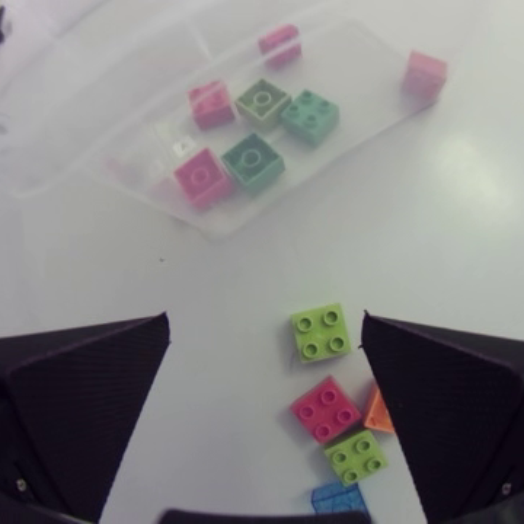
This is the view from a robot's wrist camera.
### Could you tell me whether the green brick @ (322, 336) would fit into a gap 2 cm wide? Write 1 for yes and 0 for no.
0

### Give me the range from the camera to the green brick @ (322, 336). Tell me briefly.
18.9 cm or so.

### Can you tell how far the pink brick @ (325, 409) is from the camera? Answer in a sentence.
I'd say 17.6 cm.

